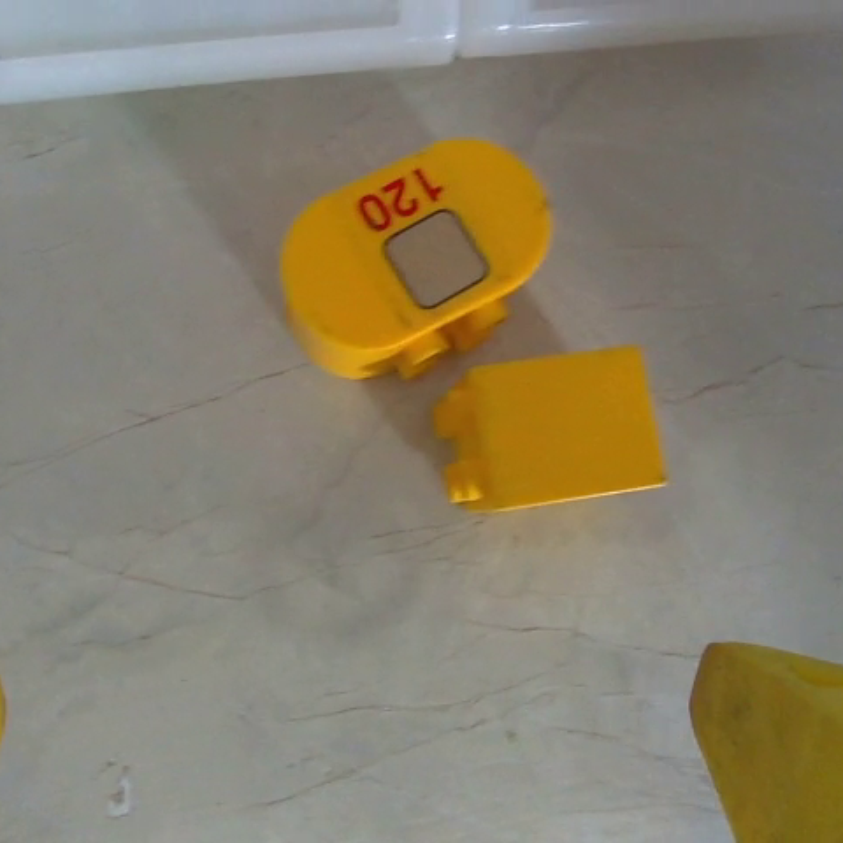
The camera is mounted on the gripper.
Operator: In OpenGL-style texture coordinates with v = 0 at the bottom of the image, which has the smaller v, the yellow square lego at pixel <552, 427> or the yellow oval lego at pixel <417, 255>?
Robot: The yellow square lego.
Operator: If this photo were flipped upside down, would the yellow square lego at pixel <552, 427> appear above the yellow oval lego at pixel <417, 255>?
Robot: Yes.
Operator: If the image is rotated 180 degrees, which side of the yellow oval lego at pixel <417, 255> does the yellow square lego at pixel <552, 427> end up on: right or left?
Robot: Left.
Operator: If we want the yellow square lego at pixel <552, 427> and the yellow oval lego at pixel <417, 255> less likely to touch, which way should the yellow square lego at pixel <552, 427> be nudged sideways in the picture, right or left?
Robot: Right.
